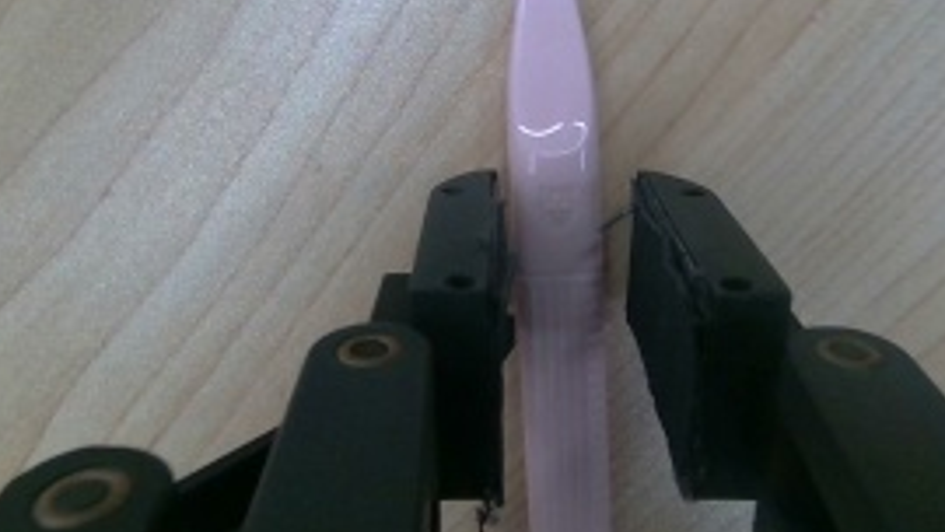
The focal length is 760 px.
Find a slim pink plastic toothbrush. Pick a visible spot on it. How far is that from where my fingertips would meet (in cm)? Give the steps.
Where the fingertips would meet: at (586, 262), depth ≈ 11.2 cm
Slim pink plastic toothbrush: at (554, 145), depth ≈ 9.4 cm
Ahead = object depth − fingertip depth = 9.4 − 11.2 = -1.8 cm
Right of the fingertips ≈ -0.5 cm
Down from the fingertips ≈ -1.5 cm
Straight-line distance = √(ahead² + right² + down²) = √((-1.8)² + (-0.5)² + (-1.5)²) = 2.4 cm
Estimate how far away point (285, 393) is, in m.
0.119
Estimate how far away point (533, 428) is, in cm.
10.2
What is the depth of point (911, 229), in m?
0.115
